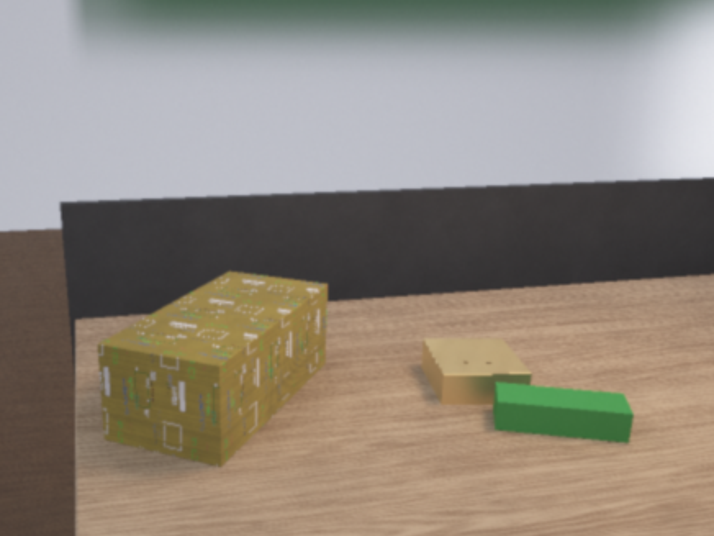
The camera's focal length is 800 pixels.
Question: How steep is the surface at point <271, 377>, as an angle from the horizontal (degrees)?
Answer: 90°

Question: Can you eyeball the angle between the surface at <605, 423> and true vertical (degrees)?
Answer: 0°

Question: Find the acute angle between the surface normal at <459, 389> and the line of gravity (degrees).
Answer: 90°

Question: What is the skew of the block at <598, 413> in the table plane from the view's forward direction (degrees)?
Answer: 84°

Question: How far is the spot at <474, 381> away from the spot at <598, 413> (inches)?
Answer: 4.8 inches

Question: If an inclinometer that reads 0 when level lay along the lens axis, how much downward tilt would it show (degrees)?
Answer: 16°

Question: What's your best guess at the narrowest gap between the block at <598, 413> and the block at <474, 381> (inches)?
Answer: 0.5 inches

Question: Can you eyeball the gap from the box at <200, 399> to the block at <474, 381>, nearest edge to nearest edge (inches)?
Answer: 4.2 inches

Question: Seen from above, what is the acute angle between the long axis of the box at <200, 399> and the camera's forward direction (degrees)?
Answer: 18°

